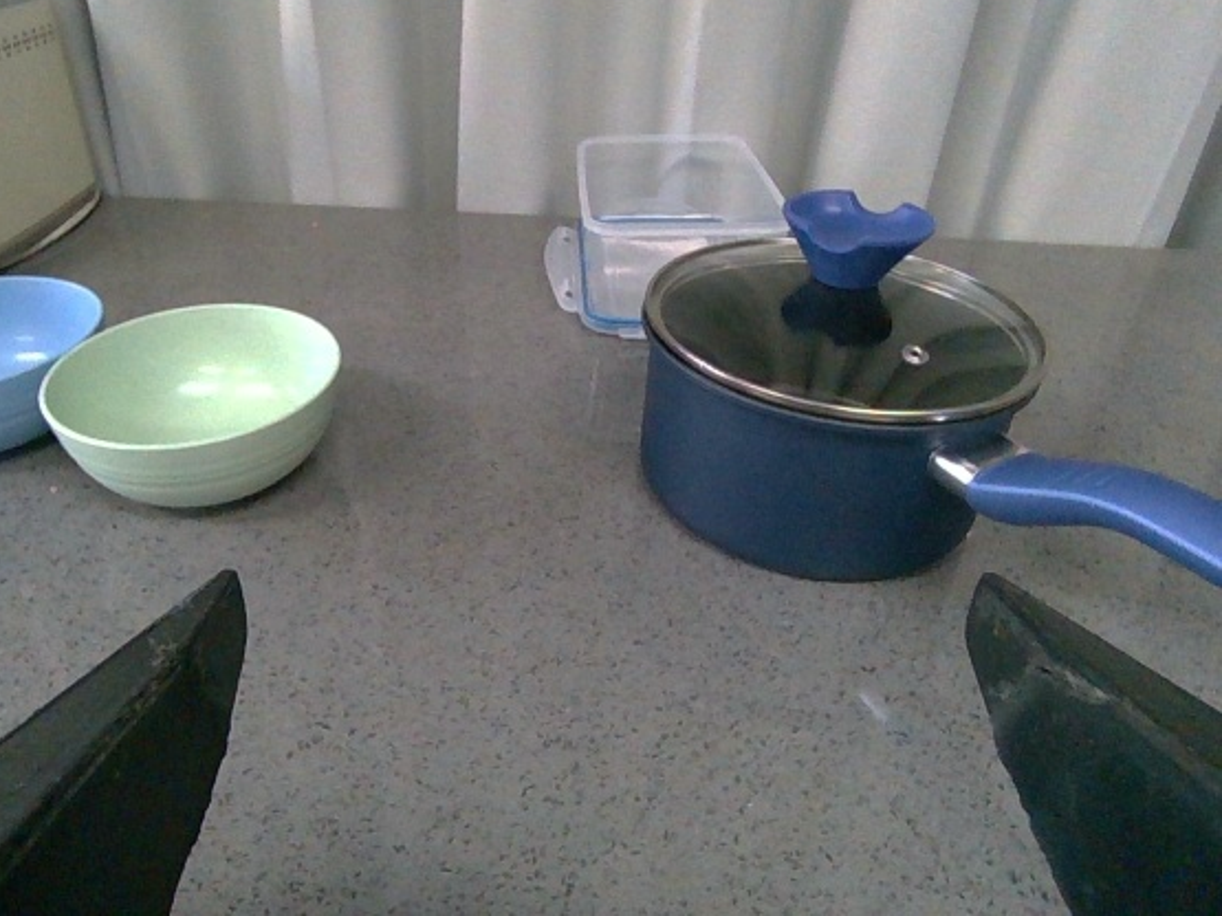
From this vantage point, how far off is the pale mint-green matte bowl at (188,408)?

465 millimetres

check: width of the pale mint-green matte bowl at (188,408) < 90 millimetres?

No

